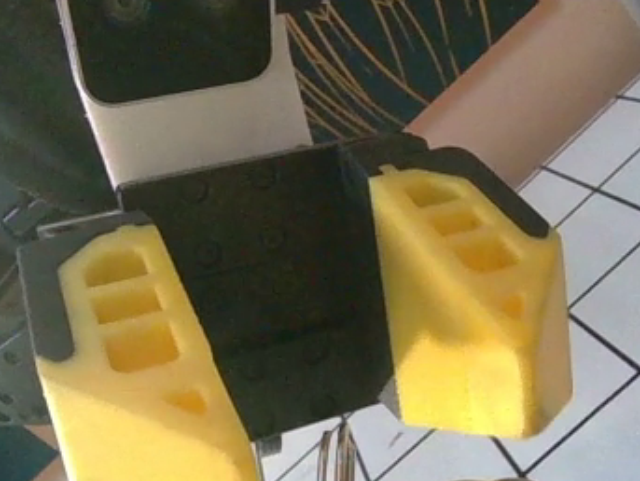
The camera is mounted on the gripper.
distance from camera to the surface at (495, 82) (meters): 0.77
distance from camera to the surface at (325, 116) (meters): 0.75
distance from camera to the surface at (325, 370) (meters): 0.18
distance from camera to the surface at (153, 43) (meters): 0.16
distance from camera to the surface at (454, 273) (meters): 0.13
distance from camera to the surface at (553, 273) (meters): 0.13
